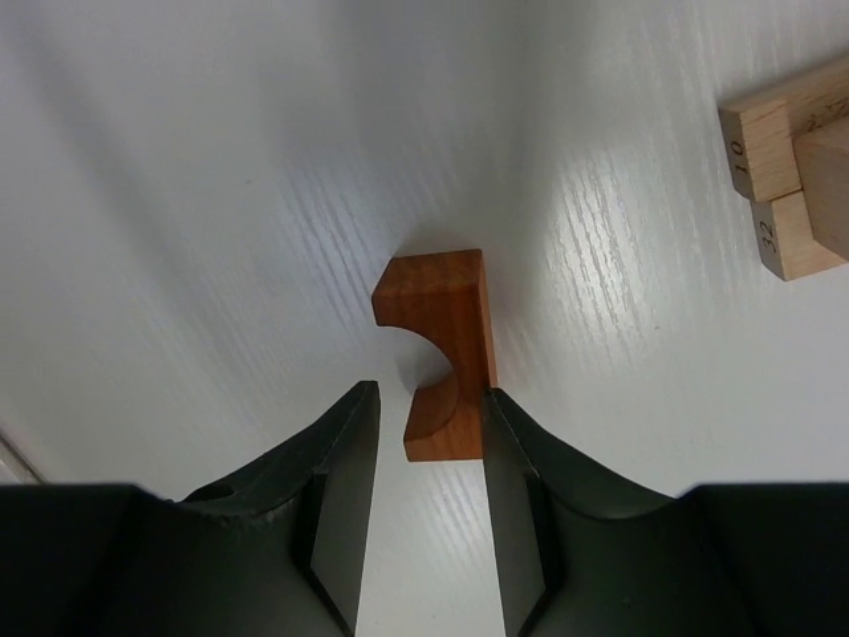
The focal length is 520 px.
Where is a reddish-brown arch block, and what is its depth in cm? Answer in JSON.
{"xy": [431, 295], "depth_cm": 13.8}
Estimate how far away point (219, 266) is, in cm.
17.5
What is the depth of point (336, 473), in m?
0.088
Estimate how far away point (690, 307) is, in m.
0.162
